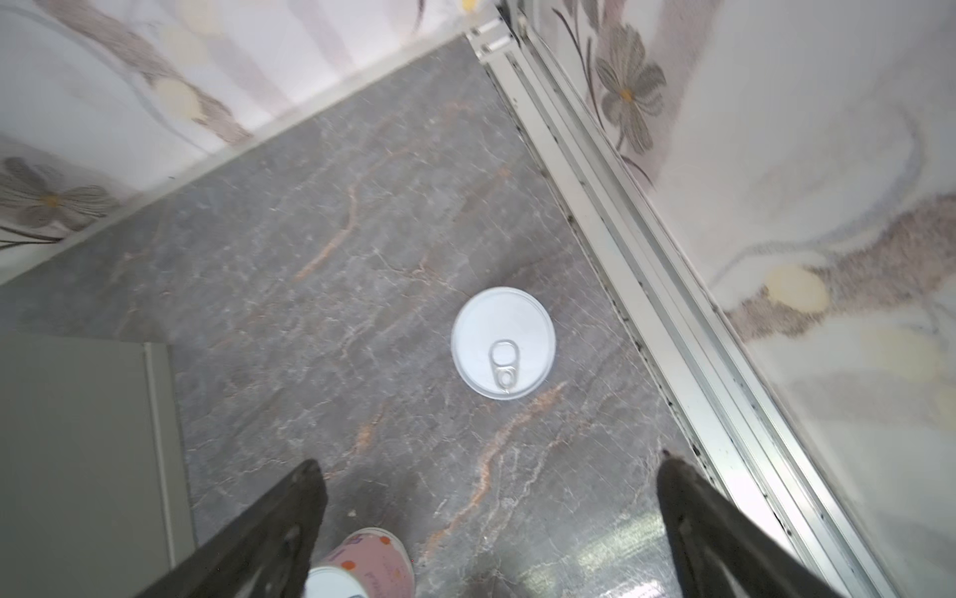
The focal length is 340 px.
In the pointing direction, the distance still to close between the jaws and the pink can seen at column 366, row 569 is 0.066 m.
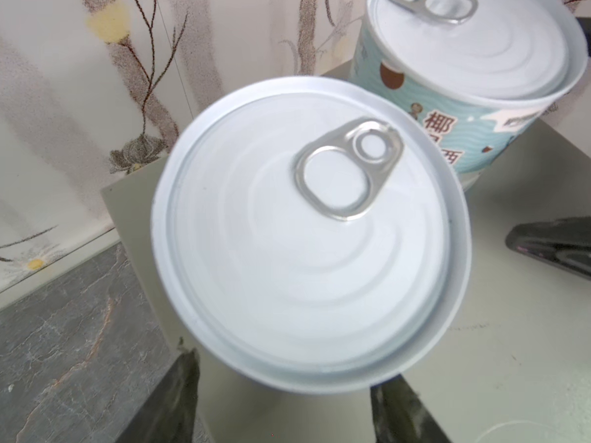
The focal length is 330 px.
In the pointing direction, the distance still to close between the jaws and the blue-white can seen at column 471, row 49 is 0.057 m.
